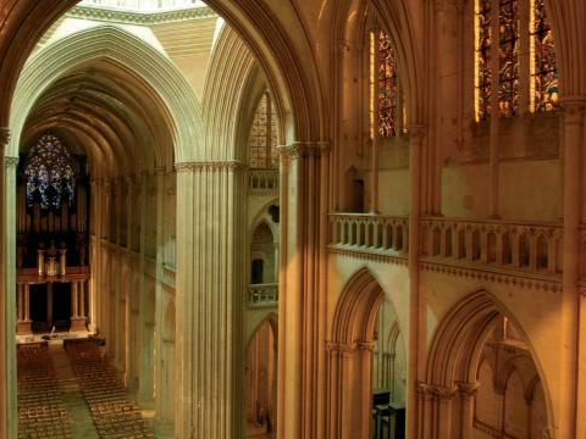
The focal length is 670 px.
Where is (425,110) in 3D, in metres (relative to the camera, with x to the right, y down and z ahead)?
(1.78, -1.47, 9.09)

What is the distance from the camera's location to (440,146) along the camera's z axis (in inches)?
356

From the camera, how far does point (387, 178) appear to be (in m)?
10.5

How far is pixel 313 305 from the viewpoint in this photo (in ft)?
38.6

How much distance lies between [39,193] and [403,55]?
29.6 meters

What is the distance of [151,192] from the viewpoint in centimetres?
2368

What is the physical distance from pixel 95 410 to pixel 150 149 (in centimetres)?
911

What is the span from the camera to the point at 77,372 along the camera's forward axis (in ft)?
87.6

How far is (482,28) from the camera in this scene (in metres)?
8.78

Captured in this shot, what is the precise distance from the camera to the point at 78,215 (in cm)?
3601

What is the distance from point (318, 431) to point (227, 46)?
929cm

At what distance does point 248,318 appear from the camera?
17.4 m

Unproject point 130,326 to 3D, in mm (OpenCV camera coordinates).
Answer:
(-6384, 4185, 25897)

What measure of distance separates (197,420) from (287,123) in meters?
8.82

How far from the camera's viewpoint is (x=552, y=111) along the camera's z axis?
24.9 ft

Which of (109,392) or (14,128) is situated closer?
(14,128)

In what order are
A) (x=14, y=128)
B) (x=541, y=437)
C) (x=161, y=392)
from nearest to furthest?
(x=541, y=437) < (x=14, y=128) < (x=161, y=392)

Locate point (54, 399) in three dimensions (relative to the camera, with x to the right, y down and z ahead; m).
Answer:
(-8.35, 6.30, 23.00)

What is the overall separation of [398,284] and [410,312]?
0.61 metres

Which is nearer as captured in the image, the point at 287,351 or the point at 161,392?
the point at 287,351

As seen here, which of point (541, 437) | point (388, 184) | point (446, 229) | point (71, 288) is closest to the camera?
point (446, 229)

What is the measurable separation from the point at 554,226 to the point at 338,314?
16.4ft
